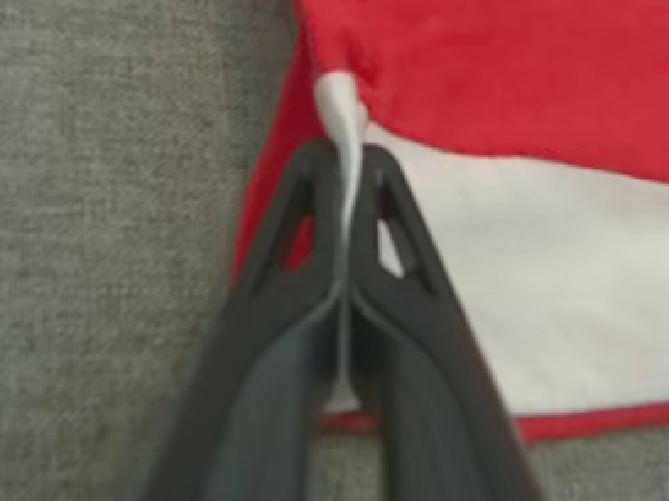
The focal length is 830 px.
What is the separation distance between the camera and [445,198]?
11.8 cm

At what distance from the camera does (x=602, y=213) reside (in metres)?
0.127

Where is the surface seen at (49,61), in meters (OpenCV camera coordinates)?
(-0.035, -0.023, 0.099)

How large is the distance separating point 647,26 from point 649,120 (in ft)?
0.057

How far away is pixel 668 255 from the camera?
0.128 metres

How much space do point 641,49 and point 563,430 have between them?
0.208 ft

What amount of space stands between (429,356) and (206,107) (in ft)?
0.153

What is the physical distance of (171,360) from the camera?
0.097 meters

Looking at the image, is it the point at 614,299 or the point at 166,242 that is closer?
the point at 166,242

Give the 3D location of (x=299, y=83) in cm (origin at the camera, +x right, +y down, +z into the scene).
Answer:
(-0.5, -2.3, 11.1)

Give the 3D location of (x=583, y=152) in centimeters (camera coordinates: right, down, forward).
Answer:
(3.9, -1.5, 12.7)

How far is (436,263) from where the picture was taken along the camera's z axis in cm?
9.1

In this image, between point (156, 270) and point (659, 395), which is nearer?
point (156, 270)

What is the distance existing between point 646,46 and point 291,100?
6.5 cm

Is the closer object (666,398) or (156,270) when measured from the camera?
(156,270)

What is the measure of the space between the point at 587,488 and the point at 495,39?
6.5 centimetres

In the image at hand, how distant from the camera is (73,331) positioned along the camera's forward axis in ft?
0.306

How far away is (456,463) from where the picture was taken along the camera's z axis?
0.070 metres

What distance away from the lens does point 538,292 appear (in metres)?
0.119

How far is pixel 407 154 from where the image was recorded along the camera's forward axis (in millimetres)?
117

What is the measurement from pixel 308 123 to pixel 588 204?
0.047m
